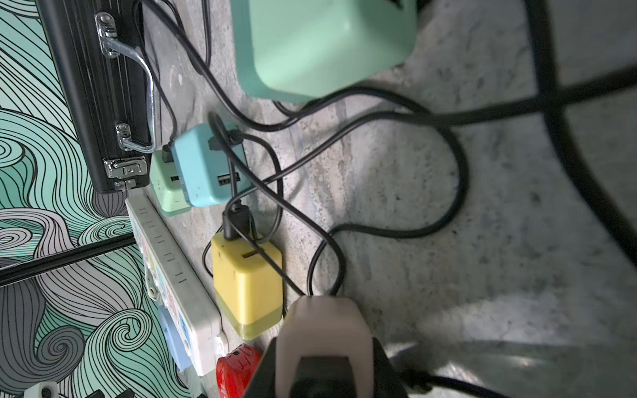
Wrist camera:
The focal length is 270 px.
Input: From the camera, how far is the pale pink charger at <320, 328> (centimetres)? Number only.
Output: 7.4
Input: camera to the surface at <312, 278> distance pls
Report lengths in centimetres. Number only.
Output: 13.4
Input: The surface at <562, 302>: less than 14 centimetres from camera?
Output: yep
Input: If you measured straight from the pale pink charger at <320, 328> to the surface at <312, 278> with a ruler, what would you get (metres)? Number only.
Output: 0.060
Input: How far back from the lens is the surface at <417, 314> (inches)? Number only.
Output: 3.6
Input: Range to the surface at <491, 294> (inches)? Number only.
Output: 2.8
